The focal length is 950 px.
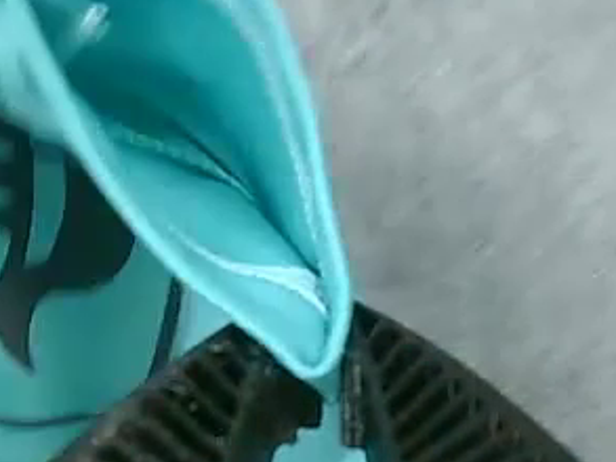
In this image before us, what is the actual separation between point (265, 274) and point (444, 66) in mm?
183

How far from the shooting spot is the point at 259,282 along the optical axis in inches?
5.52

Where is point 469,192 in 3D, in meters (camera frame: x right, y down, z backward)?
(0.053, -0.013, -0.309)

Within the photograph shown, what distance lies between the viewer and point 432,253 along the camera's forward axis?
307mm

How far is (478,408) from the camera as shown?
0.111 meters

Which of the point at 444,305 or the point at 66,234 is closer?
the point at 66,234

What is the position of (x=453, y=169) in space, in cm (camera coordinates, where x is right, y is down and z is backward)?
(4.7, -2.0, -30.8)

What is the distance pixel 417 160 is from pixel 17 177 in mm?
123

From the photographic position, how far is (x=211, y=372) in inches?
4.67

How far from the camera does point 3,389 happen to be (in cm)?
25.7

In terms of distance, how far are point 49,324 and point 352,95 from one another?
0.379 feet

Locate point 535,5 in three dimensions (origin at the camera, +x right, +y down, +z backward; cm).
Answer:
(7.5, -7.5, -31.1)

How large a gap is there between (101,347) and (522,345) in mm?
136

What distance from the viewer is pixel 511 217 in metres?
0.311

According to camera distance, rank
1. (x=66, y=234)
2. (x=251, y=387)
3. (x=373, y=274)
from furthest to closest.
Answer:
(x=373, y=274) → (x=66, y=234) → (x=251, y=387)

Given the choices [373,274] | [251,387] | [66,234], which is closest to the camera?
[251,387]

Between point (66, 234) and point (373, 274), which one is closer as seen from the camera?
point (66, 234)

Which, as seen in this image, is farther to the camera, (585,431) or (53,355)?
(585,431)

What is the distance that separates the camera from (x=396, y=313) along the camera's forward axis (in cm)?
30.5

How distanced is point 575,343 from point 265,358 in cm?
21.3

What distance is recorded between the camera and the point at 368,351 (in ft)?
0.411

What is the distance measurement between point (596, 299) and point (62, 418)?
172mm

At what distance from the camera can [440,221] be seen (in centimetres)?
30.8
